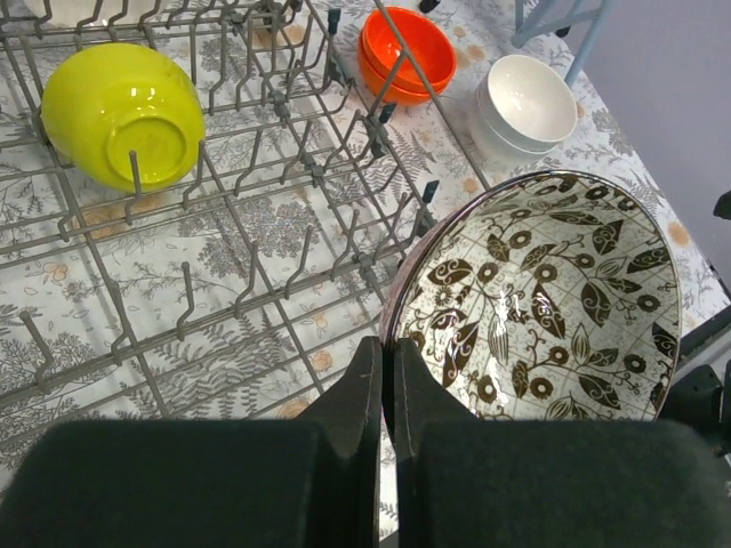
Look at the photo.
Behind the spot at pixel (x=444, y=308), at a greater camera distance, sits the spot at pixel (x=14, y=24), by two hundred sixty-four millimetres.
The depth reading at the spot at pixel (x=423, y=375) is one hundred seven millimetres.
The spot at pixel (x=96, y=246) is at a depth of four hundred sixteen millimetres.
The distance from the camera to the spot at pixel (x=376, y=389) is one hundred millimetres.
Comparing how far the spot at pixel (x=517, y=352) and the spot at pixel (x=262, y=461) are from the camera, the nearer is the spot at pixel (x=262, y=461).
